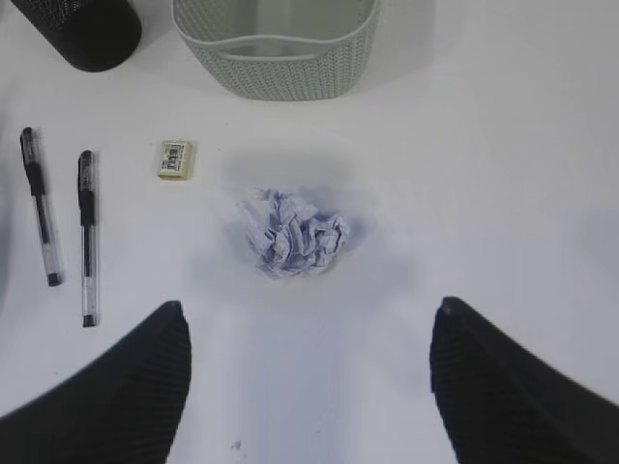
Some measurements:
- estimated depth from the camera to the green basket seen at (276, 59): 335 millimetres.
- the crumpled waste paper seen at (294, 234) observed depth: 328 millimetres.
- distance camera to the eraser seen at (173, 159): 393 millimetres.
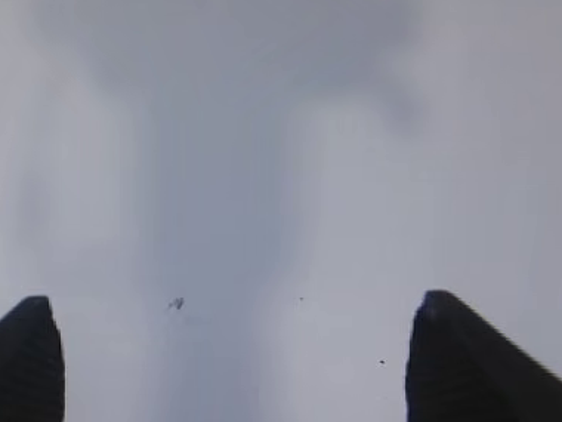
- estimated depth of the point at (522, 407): 86 millimetres.
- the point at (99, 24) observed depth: 323 millimetres.
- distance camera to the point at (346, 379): 331 millimetres.
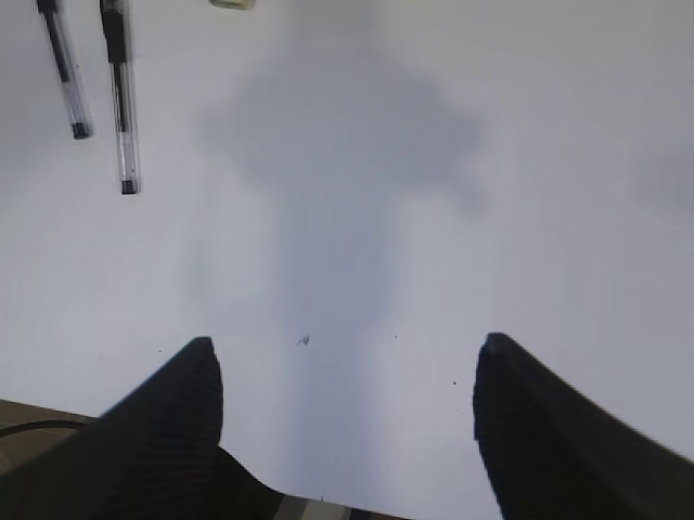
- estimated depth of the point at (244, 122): 331 millimetres.
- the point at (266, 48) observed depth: 329 millimetres.
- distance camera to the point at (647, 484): 65 millimetres.
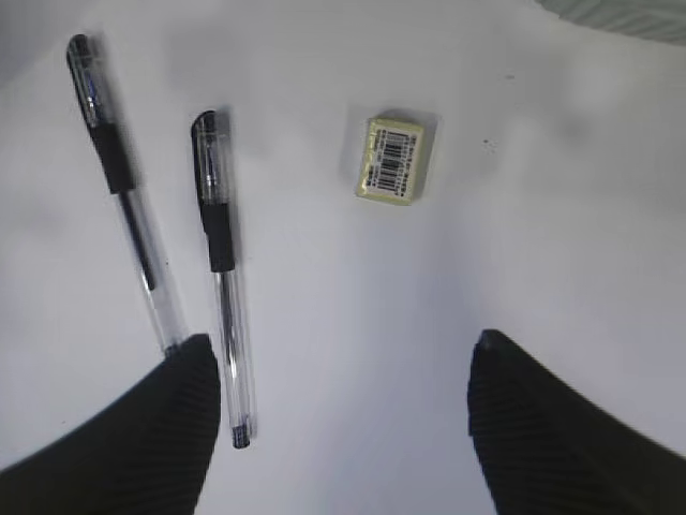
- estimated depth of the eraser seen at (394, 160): 202 millimetres.
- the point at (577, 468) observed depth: 70 millimetres.
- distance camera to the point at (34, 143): 246 millimetres.
